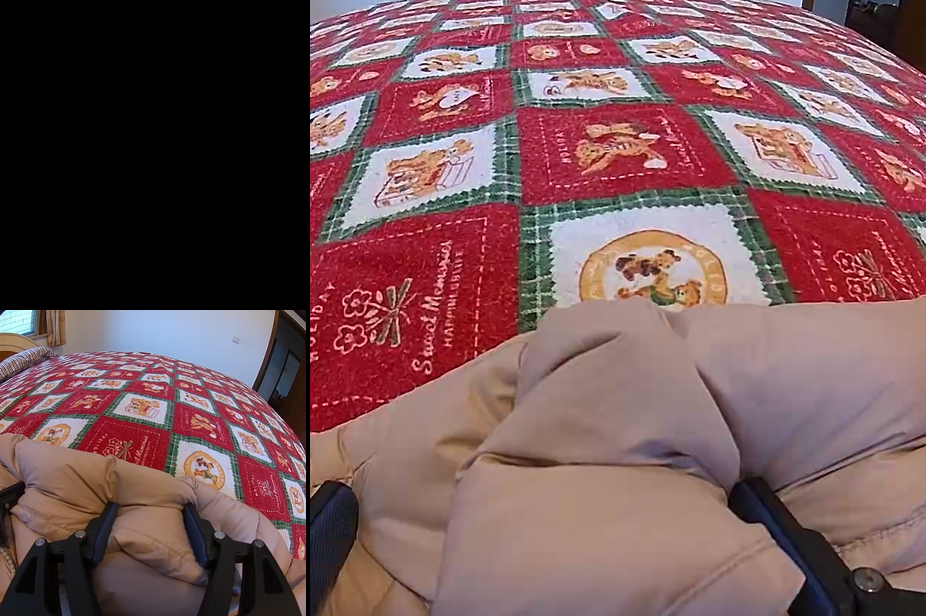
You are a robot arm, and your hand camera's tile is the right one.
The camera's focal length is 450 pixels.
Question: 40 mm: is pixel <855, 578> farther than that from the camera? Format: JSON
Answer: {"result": true}

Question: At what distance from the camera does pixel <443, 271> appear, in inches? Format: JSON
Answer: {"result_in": 5.8}

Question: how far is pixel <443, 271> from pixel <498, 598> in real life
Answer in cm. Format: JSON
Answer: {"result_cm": 11.7}

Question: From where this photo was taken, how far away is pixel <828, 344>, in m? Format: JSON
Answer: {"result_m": 0.102}

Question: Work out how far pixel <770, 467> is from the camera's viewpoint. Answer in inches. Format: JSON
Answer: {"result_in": 3.9}

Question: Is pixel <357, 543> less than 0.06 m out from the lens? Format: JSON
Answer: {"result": false}

